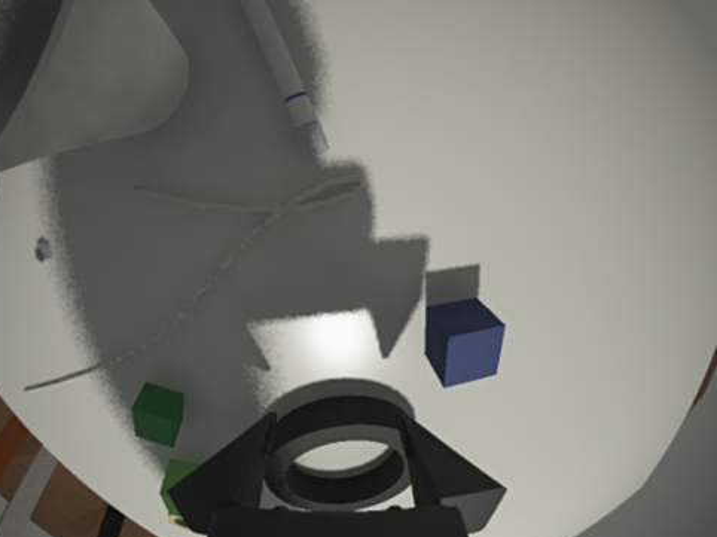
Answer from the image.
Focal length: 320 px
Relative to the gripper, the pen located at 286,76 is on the left.
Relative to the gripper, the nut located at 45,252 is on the left.
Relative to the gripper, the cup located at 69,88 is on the left.
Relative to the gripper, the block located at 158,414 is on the left.
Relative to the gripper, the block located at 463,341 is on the right.
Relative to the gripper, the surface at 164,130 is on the left.
